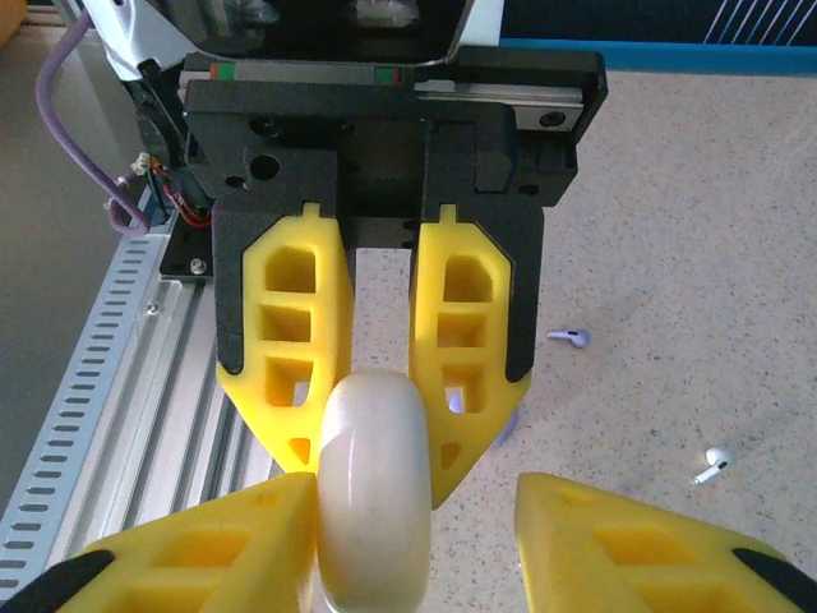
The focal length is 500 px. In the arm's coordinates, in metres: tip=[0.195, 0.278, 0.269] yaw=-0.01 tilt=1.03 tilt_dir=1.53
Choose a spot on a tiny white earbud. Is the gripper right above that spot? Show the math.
Tiny white earbud: pixel (719, 459)
Going straight down, the gripper lands at: (417, 497)
Error right in the picture ≈ 0.224 m
Error up in the picture ≈ 0.078 m
Picture right, in the arm's axes = (cos(yaw), sin(yaw)) = (cos(-0.01), sin(-0.01)) = (1.000, -0.010)
Picture up, in the arm's axes = (-sin(yaw), cos(yaw)) = (0.010, 1.000)
Move = error right × picture right + error up × picture up = 0.224 × (1.000, -0.010) + 0.078 × (0.010, 1.000) = (0.225, 0.076) m
Target = tip + move = (0.195, 0.278) + (0.225, 0.076) = (0.420, 0.354) m
Distance to move = √(0.225² + 0.076²) = 0.237 m
Lined up (within 0.02 m)? 0.237 ≥ 0.02, so no
